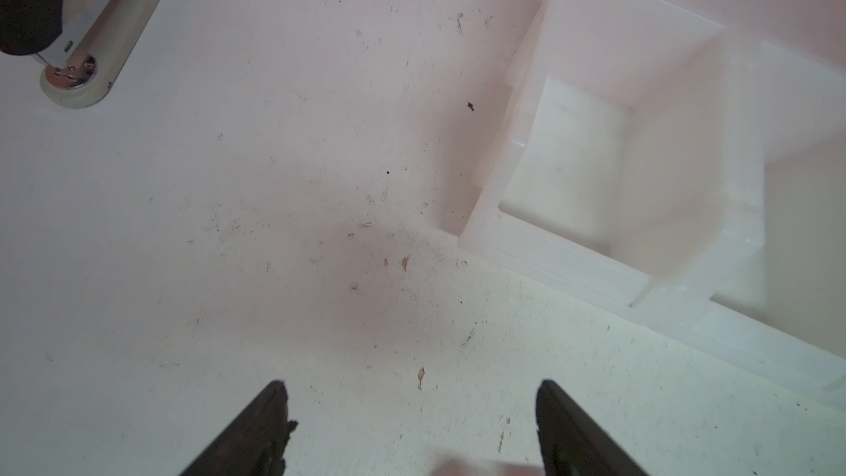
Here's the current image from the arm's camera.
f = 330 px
Input: If the gripper moved right, as seen from its wrist camera, would that carry it toward the beige stapler near (62,1)?
1: yes
2: no
Output: 2
Input: Suppose the picture is shown in a mirror. Does the small open-topped white plastic bin near (674,175) then appear on the right?
1: no
2: yes
Output: 1
